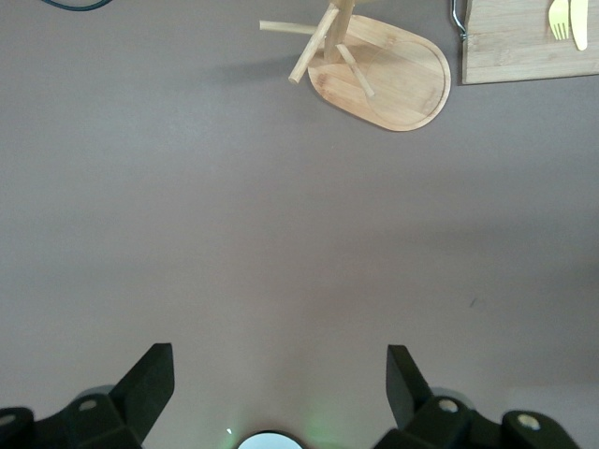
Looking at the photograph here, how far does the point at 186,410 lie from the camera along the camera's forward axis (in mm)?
703

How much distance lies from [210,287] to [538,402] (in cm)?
64.0

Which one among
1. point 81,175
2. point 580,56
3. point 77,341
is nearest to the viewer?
point 580,56

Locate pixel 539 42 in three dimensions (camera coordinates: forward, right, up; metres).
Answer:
(0.513, 0.338, 0.266)

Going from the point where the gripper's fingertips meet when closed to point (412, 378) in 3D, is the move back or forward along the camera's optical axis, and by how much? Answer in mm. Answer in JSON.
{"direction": "back", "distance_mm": 44}

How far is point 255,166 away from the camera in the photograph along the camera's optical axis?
587 millimetres

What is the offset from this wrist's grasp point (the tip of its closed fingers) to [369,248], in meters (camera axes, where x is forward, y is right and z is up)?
(0.446, 0.122, 0.029)

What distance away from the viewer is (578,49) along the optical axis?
1.679ft

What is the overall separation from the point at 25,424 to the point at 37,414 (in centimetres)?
82.9

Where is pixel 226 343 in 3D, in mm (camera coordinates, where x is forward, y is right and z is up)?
(664, -140, -211)

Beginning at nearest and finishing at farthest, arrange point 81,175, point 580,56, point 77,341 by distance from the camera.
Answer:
point 580,56
point 81,175
point 77,341

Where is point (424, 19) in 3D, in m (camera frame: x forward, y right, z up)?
(0.526, 0.178, 0.307)

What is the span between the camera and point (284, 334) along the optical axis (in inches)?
25.78

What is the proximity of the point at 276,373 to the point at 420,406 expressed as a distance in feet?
1.998

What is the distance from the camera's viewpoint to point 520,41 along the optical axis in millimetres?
514

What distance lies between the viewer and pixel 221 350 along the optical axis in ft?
2.191

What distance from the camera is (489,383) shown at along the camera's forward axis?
66.2 centimetres

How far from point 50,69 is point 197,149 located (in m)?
0.257

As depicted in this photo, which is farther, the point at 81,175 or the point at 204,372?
the point at 204,372

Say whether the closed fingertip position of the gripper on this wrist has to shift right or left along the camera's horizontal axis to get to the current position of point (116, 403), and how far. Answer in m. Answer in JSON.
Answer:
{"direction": "left", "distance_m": 0.049}

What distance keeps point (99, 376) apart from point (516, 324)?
2.550 feet

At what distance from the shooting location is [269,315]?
0.647 metres

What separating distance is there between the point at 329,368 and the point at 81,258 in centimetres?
48.6

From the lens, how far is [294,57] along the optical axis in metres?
0.546

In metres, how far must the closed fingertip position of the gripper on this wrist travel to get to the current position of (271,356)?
0.534

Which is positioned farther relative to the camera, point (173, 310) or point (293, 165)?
point (173, 310)
